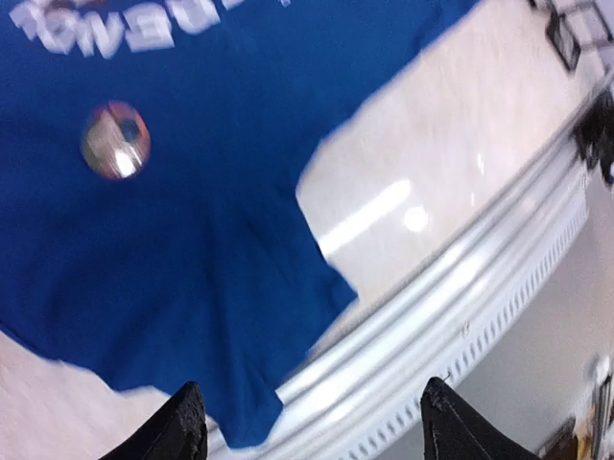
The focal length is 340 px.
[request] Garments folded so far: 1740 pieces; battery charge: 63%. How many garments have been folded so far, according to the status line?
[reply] 1740 pieces.
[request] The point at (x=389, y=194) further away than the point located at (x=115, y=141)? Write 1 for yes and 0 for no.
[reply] 1
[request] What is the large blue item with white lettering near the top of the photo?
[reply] A blue piece of clothing, apparently a T-shirt.
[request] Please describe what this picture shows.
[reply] A blurry view from above shows a blue garment with white lettering spread on a pale, shiny surface, with two dark gripper tips at the bottom edge.
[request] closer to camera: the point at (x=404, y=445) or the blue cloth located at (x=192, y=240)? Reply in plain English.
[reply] From the camera's viewpoint, the closer of the point at (x=404, y=445) and the blue cloth located at (x=192, y=240) is the blue cloth located at (x=192, y=240).
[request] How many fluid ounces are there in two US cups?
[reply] There are 16 US fluid ounces in two US cups.
